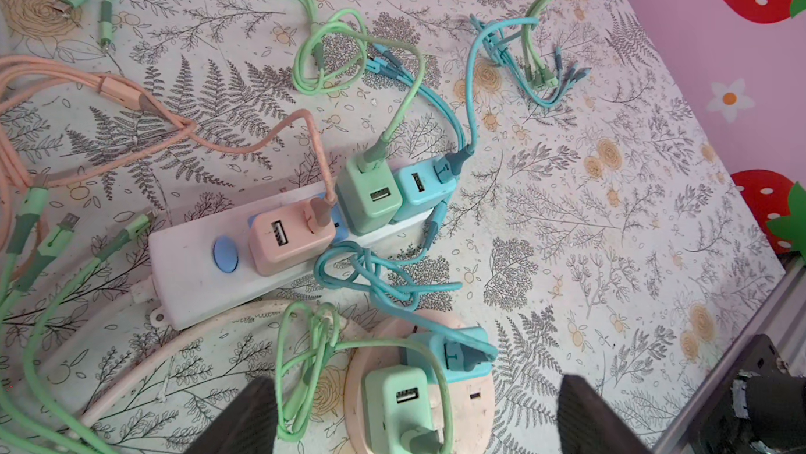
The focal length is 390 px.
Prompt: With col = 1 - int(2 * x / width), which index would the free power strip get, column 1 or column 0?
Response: column 1

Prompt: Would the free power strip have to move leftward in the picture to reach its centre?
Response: no

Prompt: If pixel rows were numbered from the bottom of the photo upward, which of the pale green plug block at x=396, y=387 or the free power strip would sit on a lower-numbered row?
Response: the pale green plug block

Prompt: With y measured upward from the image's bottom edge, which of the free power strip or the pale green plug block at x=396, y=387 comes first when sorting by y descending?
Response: the free power strip

